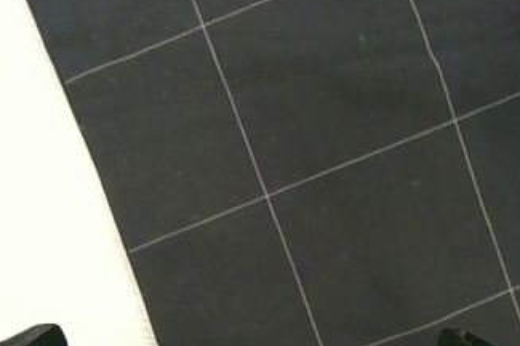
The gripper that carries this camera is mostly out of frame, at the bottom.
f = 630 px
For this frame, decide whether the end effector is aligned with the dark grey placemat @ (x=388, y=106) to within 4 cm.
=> nope
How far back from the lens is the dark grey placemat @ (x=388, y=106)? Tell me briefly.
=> Roughly 30 cm from the viewpoint.
